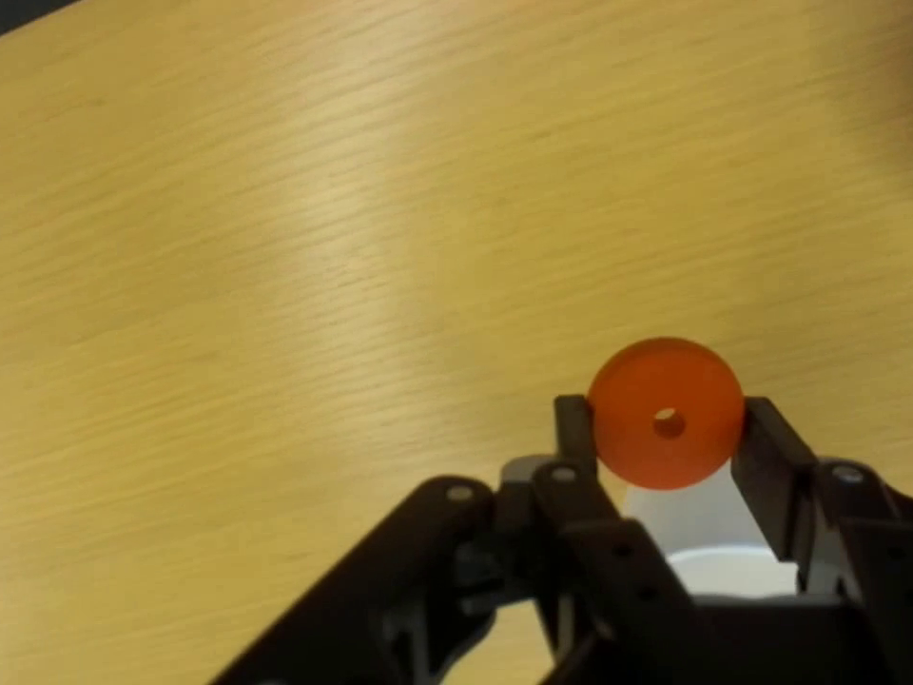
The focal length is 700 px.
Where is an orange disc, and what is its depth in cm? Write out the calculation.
Location: (664, 398)
Edges: (657, 339), (679, 487)
Apparent span = sqrt((679 - 657)**2 + (487 - 339)**2) = 150 px
Real span ~ 3.6 cm
Depth = focal length * real span / apparent span = 700 * 3.6 / 150 = 16.8 cm
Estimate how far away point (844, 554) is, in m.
0.099
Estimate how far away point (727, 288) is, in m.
0.272
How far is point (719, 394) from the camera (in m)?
0.167
